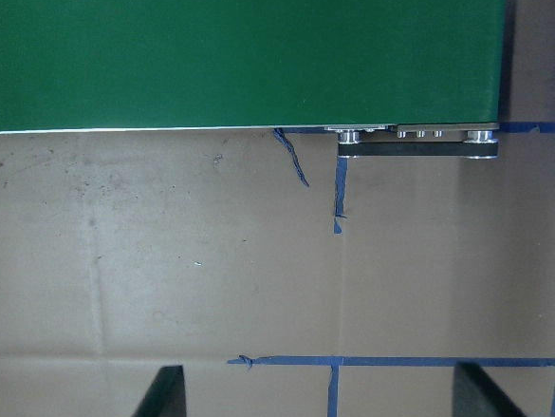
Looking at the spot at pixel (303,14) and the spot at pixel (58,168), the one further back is the spot at pixel (58,168).
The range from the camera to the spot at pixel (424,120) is 13 inches.
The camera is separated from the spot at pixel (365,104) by 13 inches.
